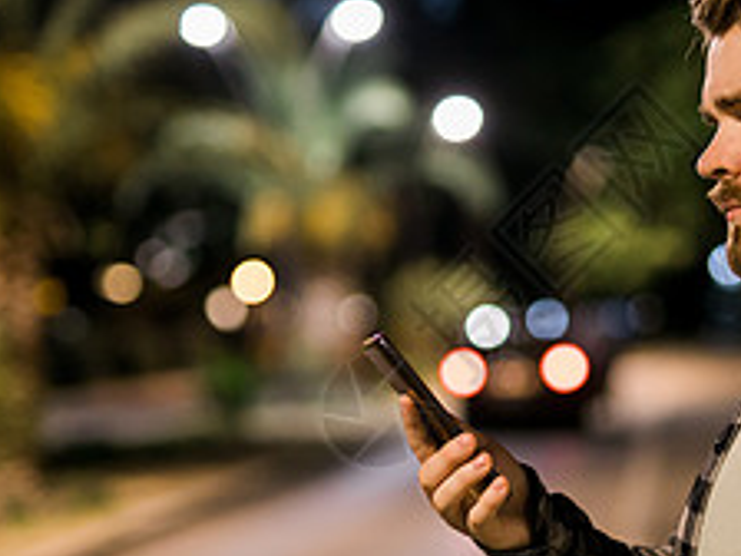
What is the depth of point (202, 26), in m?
7.012
